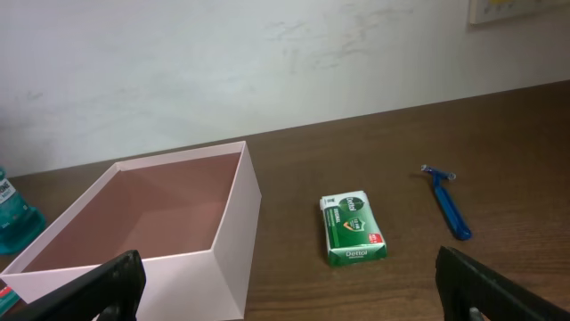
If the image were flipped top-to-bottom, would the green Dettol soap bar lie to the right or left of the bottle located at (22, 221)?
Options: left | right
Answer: right
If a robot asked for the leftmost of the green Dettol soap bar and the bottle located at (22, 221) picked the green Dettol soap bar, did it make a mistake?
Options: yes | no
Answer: yes
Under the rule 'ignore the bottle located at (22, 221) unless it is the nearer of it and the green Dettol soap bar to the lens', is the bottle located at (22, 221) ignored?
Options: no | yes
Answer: yes
